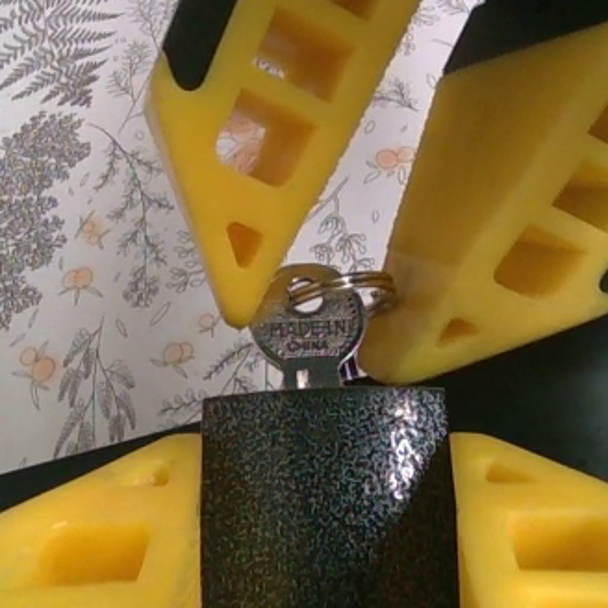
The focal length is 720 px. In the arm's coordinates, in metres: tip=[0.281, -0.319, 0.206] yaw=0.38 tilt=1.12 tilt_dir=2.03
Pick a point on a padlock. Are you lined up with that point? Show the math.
Padlock: pixel (325, 506)
Where the gripper would land if lowered vertically: (327, 474)
Offset right in the picture ~ 0.001 m
Offset up in the picture ~ -0.007 m
Picture right, in the arm's axes = (cos(yaw), sin(yaw)) = (cos(0.38), sin(0.38)) = (0.929, 0.371)
Picture up, in the arm's axes = (-sin(yaw), cos(yaw)) = (-0.371, 0.929)
Move = offset right * picture right + offset up * picture up = 0.001 * (0.929, 0.371) + (-0.007) * (-0.371, 0.929) = (0.004, -0.006) m
Goal = tip + move = (0.281, -0.319) + (0.004, -0.006) = (0.285, -0.325) m
Length of the move = sqrt(0.004**2 + (-0.006)**2) = 0.007 m
Lined up (within 0.02 m)? 0.007 < 0.02, so yes
